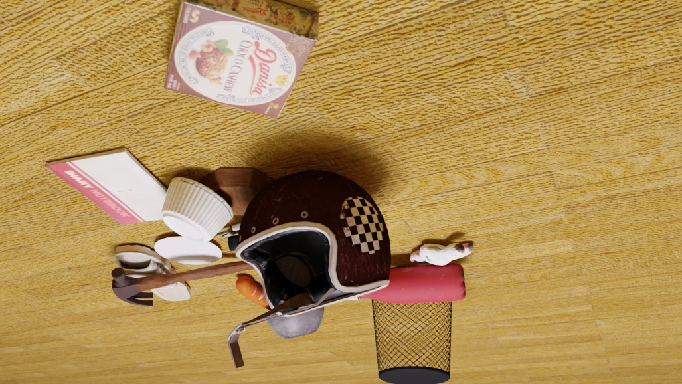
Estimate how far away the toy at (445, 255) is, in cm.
114.7
